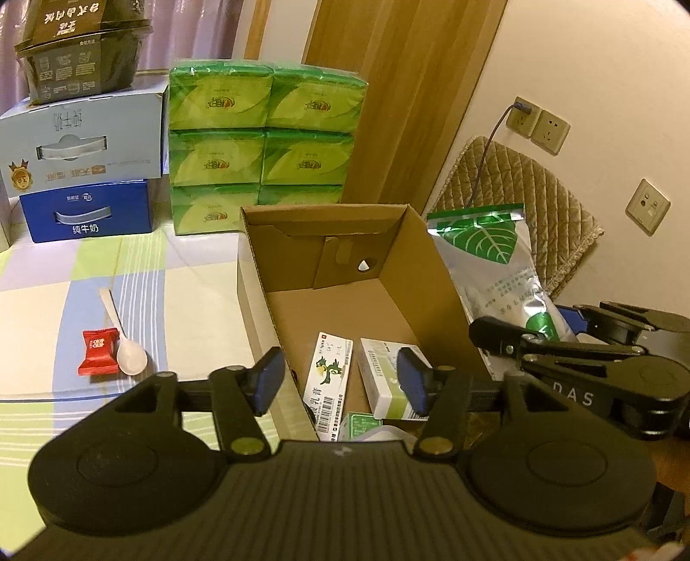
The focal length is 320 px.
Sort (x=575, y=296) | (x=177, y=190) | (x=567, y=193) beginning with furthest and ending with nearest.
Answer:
(x=575, y=296) > (x=567, y=193) > (x=177, y=190)

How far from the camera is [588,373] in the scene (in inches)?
4.21

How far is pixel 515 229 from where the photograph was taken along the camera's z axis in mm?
212

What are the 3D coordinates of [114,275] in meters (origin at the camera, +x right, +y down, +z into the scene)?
(-0.309, 0.000, 0.357)

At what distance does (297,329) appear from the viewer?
38.1 centimetres

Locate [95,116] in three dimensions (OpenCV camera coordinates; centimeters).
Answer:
(-31.4, -20.2, 27.9)

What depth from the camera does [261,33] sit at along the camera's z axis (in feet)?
2.33

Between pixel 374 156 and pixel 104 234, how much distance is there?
63.8 cm

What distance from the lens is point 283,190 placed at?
18.20 inches

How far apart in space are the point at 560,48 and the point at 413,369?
861mm

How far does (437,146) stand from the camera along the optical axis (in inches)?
33.50

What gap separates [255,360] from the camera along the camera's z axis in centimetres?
33.2

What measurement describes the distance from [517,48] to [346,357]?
2.834 ft

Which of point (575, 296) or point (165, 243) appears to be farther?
point (575, 296)

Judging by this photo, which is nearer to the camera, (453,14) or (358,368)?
(358,368)

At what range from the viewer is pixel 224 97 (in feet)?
1.11

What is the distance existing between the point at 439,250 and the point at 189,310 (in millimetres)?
294

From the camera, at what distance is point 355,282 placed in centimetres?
46.6

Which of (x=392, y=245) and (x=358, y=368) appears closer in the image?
(x=358, y=368)

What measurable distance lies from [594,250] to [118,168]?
2.974 ft

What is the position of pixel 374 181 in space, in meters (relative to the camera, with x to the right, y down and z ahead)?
(0.087, -0.254, 0.845)

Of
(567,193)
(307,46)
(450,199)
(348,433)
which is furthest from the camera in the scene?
(450,199)

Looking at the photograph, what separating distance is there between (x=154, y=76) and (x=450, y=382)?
0.54 meters
